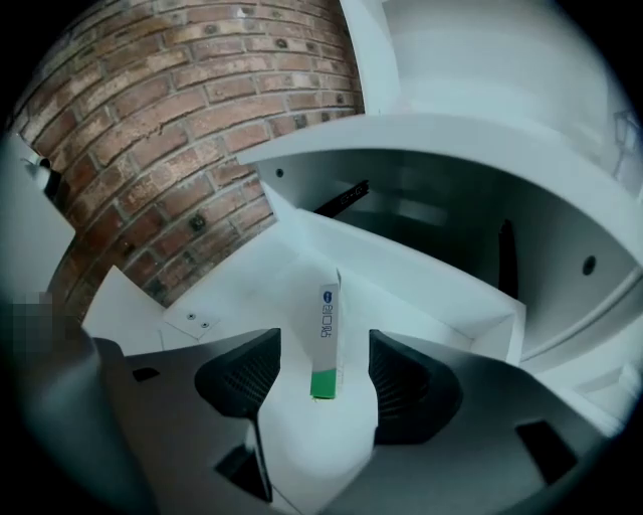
Question: From the camera, how far is the spot at pixel <356, 321>, in m? Tell me briefly.
Answer: 0.193 meters or so.

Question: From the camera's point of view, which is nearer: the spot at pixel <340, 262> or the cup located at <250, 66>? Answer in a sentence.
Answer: I can't spot any cup.

Question: Determine the distance from the spot at pixel <234, 311> to the open white drawer located at <422, 303>. (Unit: m) Tell me briefly.
Answer: 0.294 meters or so.

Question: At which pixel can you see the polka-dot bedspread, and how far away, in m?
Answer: I can't see the polka-dot bedspread here.

Question: Report the depth value at the spot at pixel <284, 215>. (Unit: m) Tell me briefly.
Answer: Roughly 0.277 meters.

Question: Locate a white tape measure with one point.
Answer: I can't see the white tape measure here.

